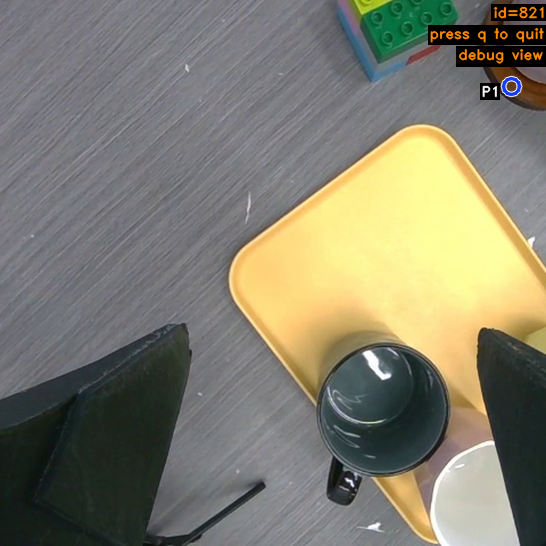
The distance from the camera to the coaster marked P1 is 40.4 cm.
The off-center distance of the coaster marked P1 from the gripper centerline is 14.4 cm right.
